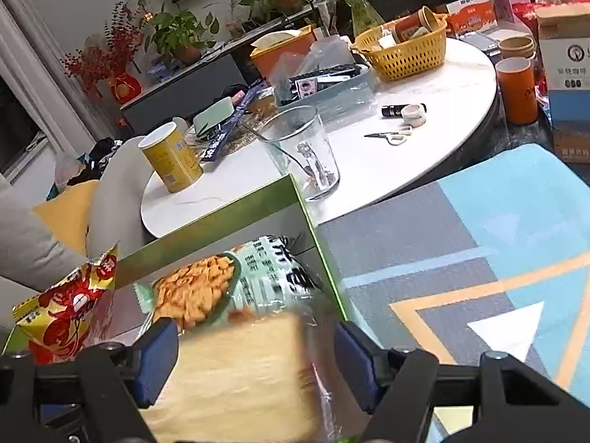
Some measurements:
Prompt: What is the distance between the bread at [240, 383] and the yellow can at [164, 147], measured point to point?
Response: 63.6 centimetres

Prompt: Jaw opening for the yellow can at [164, 147]?
Response: 7.6 centimetres

Prompt: I need the length of the yellow can at [164, 147].
Response: 12.7 centimetres

